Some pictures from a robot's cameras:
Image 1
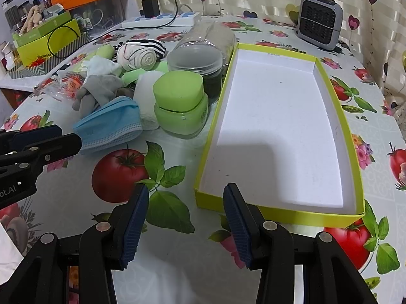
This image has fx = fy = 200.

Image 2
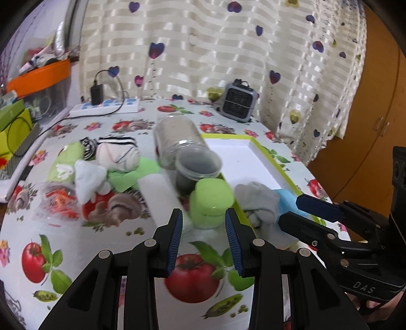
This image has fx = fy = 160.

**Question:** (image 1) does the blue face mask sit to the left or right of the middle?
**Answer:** left

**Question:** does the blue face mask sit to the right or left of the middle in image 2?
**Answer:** right

